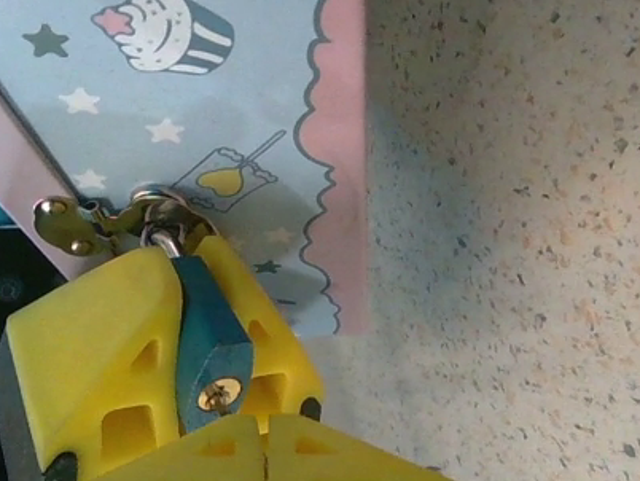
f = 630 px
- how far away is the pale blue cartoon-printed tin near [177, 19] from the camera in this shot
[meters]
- Approx. 0.084 m.
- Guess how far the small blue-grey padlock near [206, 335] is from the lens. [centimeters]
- Approx. 10.2 cm.
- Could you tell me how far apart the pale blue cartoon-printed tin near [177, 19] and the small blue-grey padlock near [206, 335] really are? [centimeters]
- Approx. 5.0 cm.
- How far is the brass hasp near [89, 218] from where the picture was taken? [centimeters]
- Approx. 11.8 cm.
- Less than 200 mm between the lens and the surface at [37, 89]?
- Yes.
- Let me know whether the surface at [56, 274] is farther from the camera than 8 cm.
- Yes.
